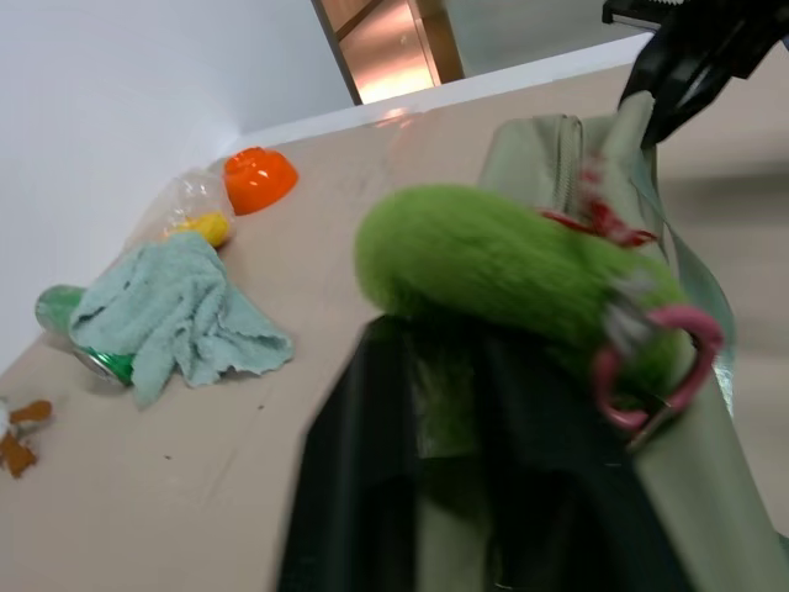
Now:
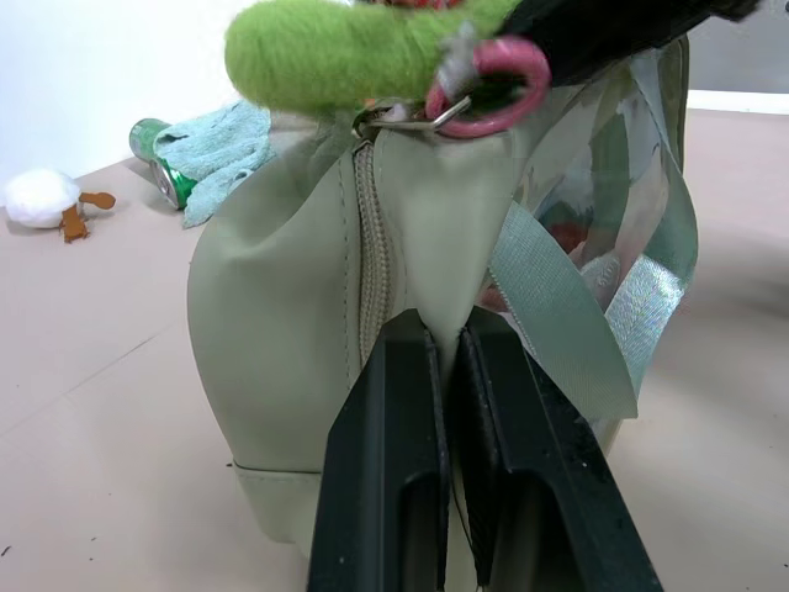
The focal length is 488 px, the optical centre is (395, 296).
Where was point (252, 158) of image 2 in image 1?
[183, 307]
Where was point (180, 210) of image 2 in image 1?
[128, 387]
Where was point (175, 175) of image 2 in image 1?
[106, 358]
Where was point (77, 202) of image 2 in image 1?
[9, 427]
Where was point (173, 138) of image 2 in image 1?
[89, 317]
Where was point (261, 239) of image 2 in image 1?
out of view
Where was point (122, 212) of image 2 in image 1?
[63, 410]
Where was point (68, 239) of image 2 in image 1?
[16, 473]
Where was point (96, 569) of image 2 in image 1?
out of view
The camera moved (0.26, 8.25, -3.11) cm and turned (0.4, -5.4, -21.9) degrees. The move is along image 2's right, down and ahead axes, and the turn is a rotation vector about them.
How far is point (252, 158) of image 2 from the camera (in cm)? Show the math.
Same point in image 1: (183, 307)
Lens distortion: small
Corrected for the turn = (183, 307) rotated by (-0.4, 5.4, 21.9) degrees = (245, 241)
Shift in y = 241 - 158 = 83 px
Pixels from centre = 241 - 296 = -55 px
Depth = (focal length · move down - pixels from centre · move ahead) / shift = (488 · 8.25 - (-55) · (-3.11)) / 83 = (4026 - 171.05) / 83 = 3854.95 / 83 = 46.4 cm
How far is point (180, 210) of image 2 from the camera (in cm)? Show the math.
Same point in image 1: (128, 387)
Lens distortion: small
Corrected for the turn = (128, 387) rotated by (-0.4, 5.4, 21.9) degrees = (170, 293)
Shift in y = 293 - 210 = 83 px
Pixels from centre = 293 - 296 = -3 px
Depth = (focal length · move down - pixels from centre · move ahead) / shift = (488 · 8.25 - (-3) · (-3.11)) / 83 = (4026 - 9.33) / 83 = 4016.67 / 83 = 48.4 cm
